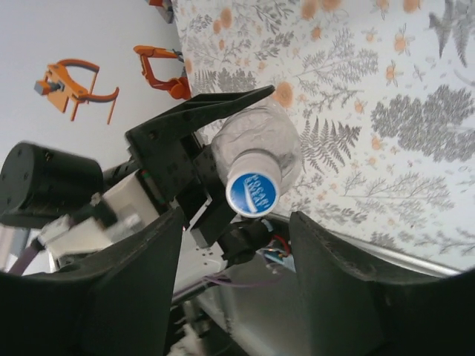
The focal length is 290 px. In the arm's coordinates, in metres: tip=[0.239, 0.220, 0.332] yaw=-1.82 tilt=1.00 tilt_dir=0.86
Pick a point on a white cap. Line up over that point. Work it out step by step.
White cap: at (254, 177)
Spot straight below the gripper: (253, 207)
Offset right in the picture ≈ -0.002 m
Offset up in the picture ≈ 0.017 m
Picture right, in the arm's axes = (cos(yaw), sin(yaw)) = (cos(-1.82), sin(-1.82)) = (-0.247, -0.969)
Picture up, in the arm's axes = (-sin(yaw), cos(yaw)) = (0.969, -0.247)
Move = offset right * picture right + offset up * picture up = -0.002 * (-0.247, -0.969) + 0.017 * (0.969, -0.247) = (0.017, -0.002) m
New position = tip + move = (0.239, 0.220) + (0.017, -0.002) = (0.256, 0.218) m
Distance to move = sqrt(0.017^2 + (-0.002)^2) = 0.017 m
Lined up before the move (within 0.02 m)? 0.017 < 0.02, so yes
